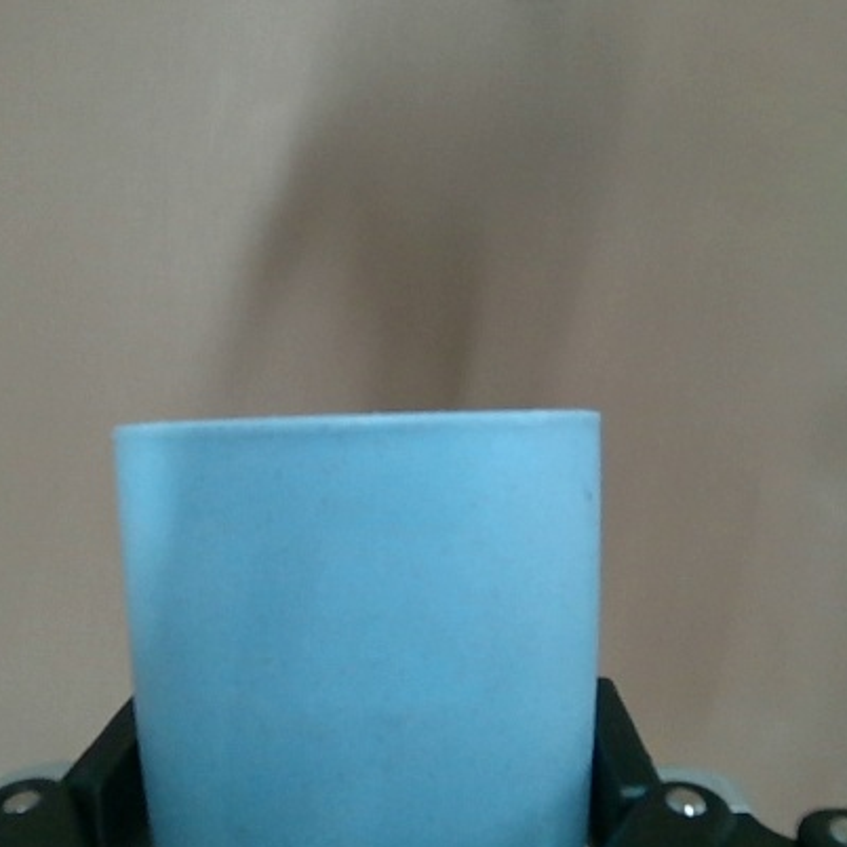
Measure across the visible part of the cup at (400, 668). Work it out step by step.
Real size ≈ 6.6 cm
Edges: (133, 668), (595, 668)
Apparent size = 595 - 133 = 462 px
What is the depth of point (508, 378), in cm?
58.2
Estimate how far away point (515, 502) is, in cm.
10.6
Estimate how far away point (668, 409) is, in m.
0.605
